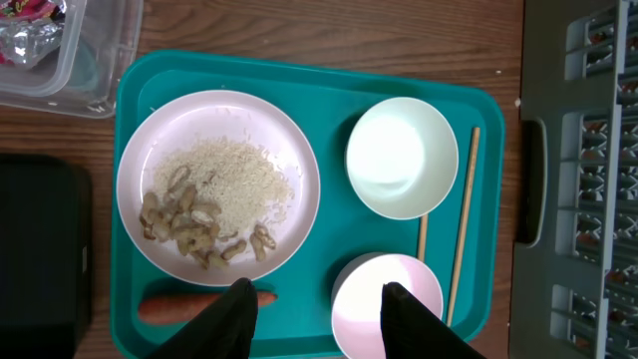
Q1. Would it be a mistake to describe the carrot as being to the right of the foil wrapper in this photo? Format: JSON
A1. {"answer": "no"}

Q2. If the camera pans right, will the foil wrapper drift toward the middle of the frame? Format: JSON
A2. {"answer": "no"}

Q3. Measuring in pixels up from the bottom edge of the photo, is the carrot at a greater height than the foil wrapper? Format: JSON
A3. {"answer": "no"}

